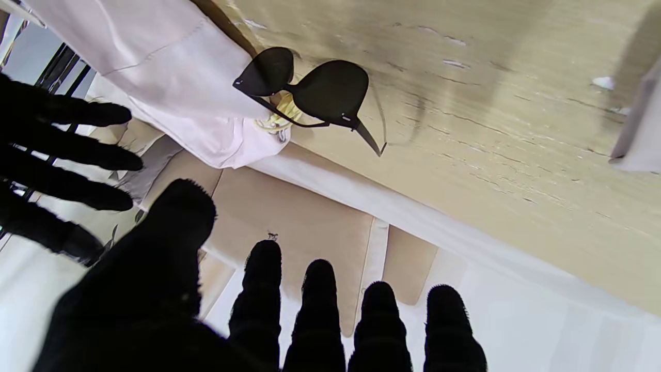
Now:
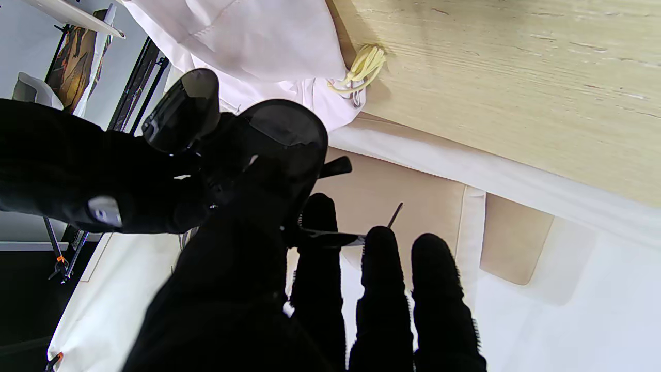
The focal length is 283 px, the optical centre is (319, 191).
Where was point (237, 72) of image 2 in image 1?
[162, 106]
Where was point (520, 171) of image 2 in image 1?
[416, 208]
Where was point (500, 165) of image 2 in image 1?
[401, 202]
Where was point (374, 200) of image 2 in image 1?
[296, 226]
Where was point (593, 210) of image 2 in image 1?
[465, 243]
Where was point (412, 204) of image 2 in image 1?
[329, 230]
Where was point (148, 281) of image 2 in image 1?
[44, 302]
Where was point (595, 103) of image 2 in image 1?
[451, 167]
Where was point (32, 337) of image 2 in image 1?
out of view
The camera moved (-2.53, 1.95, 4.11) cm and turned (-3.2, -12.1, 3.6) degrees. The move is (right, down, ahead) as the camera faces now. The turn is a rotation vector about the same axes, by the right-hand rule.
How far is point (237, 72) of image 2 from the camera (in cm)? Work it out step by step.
Match in image 1: (162, 106)
Lens distortion: small
Without the rotation = (162, 106) rotated by (3.2, 12.1, -3.6) degrees = (226, 104)
Shift in y = 104 - 72 = 32 px
Pixels from centre = 104 - 191 = -87 px
Depth = (focal length * move down - pixels from centre * move ahead) / shift = (283 * 1.95 - (-87) * 4.11) / 32 = (551.85 - (-357.57)) / 32 = 909.42 / 32 = 28.4 cm
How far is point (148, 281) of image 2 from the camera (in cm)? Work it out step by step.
Match in image 1: (44, 302)
Lens distortion: small
Without the rotation = (44, 302) rotated by (3.2, 12.1, -3.6) degrees = (151, 281)
Shift in x = 151 - 148 = 3 px, too small to triangulate
Depth ≈ 78.5 cm
